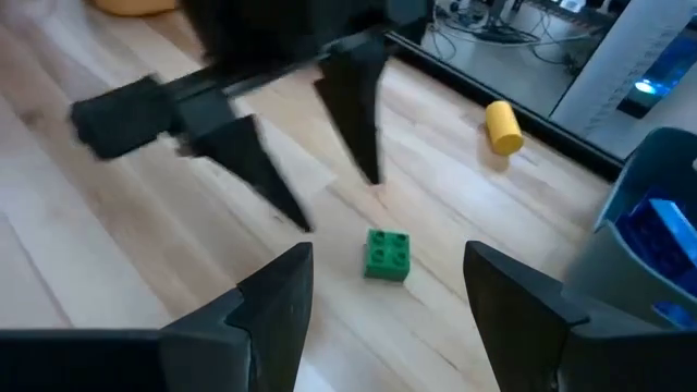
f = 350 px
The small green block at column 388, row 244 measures 3.2 cm across.
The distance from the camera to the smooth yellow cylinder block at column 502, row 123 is 38.3 cm.
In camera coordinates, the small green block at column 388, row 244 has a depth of 26.7 cm.
